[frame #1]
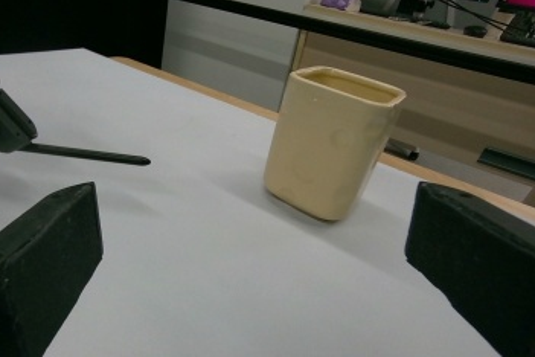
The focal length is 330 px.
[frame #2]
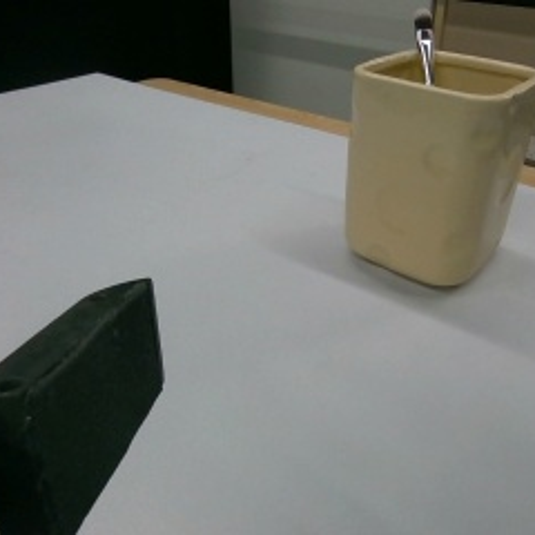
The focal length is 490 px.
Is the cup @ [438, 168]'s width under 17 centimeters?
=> Yes
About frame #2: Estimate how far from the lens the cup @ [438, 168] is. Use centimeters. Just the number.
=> 22.8
